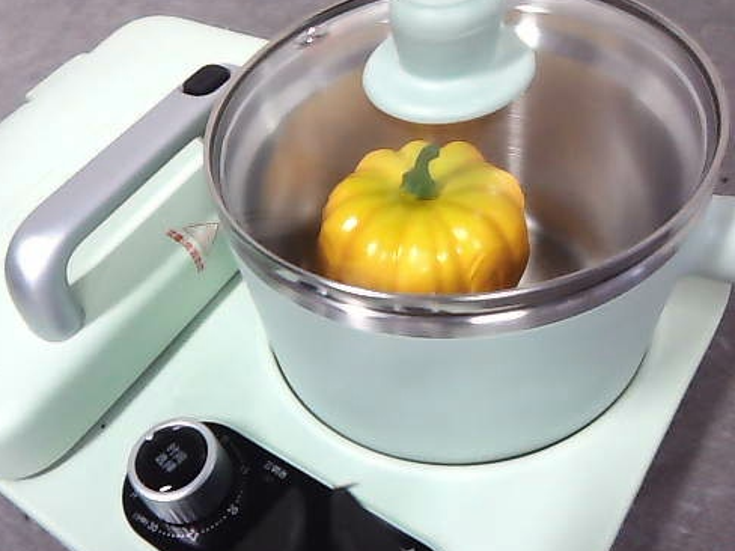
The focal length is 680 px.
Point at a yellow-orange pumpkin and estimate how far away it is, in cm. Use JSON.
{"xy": [423, 220], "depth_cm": 23.8}
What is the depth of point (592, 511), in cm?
22.4
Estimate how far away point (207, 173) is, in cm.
21.4
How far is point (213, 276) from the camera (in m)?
0.295
